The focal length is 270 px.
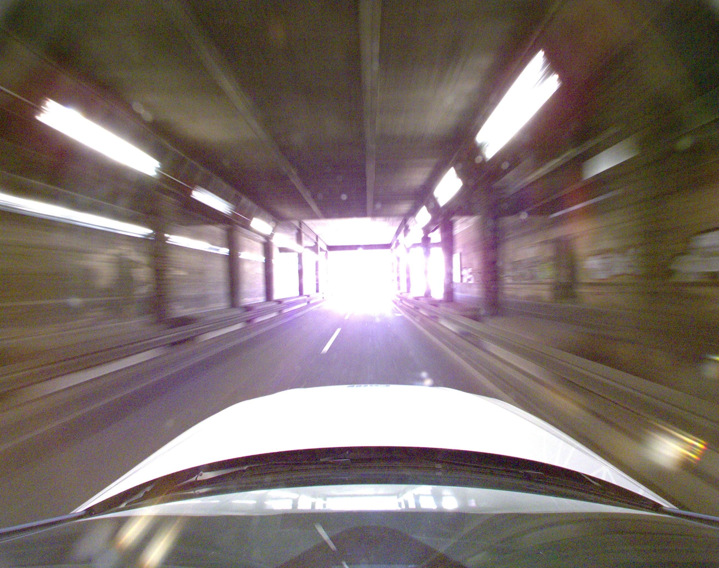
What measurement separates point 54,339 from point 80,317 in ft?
27.1

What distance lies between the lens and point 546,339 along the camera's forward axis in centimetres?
356

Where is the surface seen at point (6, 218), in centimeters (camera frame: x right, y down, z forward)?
(-1086, -190, 815)

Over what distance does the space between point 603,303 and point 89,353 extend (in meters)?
14.6

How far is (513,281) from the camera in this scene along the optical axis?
16605mm

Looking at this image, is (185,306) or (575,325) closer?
(575,325)

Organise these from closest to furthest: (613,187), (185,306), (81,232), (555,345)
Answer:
(613,187)
(555,345)
(81,232)
(185,306)

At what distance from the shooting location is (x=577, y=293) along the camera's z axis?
11.4 meters

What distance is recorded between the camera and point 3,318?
26.1 feet

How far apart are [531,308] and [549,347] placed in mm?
9731

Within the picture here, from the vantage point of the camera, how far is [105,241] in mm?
11239

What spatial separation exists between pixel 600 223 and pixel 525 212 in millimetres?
2879

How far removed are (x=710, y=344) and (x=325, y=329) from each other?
900 centimetres

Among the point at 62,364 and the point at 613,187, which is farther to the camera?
the point at 62,364

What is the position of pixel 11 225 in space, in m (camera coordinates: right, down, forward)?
(-10.82, -1.72, 8.24)

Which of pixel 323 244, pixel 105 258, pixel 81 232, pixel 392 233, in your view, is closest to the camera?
pixel 81 232

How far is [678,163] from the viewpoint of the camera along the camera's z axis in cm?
257

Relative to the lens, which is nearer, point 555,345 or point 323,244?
point 555,345

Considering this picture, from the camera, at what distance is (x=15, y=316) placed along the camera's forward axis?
8212mm

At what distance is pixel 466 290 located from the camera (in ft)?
80.3

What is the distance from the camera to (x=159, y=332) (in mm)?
5608

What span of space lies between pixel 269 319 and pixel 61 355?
25.0 feet

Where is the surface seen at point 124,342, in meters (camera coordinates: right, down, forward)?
(-4.26, 1.06, 4.77)
